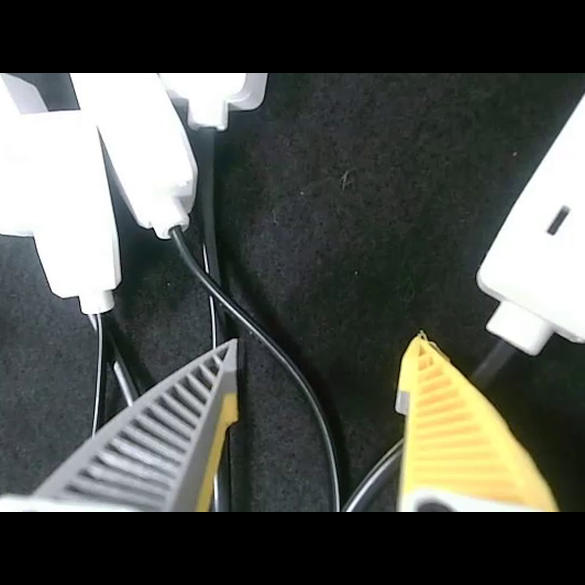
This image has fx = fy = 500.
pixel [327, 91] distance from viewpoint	144mm.
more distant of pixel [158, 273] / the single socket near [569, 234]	Pixel [158, 273].
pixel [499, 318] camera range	116mm.
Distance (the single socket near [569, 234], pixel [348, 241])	53mm.
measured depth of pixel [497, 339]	128mm.
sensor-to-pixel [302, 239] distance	145mm.
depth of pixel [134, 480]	82mm.
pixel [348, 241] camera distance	140mm.
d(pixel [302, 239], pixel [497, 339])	57mm.
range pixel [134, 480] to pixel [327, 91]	114mm.
